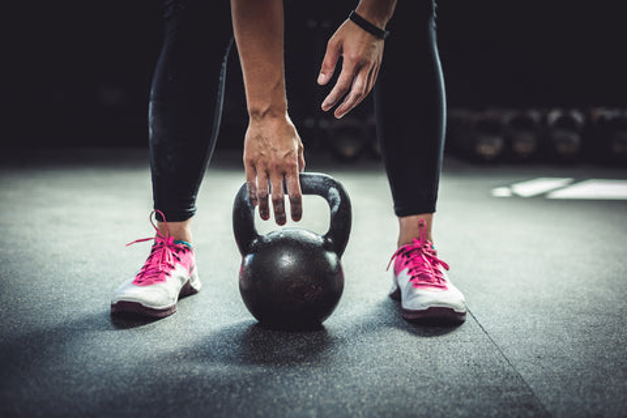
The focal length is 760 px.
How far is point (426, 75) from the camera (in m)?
1.437
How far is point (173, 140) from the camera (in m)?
1.433
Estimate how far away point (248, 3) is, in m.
1.187
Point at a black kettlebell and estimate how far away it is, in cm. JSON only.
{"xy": [293, 260], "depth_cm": 124.6}
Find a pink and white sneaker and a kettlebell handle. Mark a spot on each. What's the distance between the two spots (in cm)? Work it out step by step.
Pink and white sneaker: pixel (160, 278), depth ≈ 138.3 cm
Kettlebell handle: pixel (306, 188), depth ≈ 127.9 cm
Gap in the image plane ≈ 31.3 cm
Depth gap = 138.3 - 127.9 = 10.4 cm
Straight-line distance = √(gap in the image plane² + depth gap²) = √(31.3² + 10.4²) = 33.0 cm
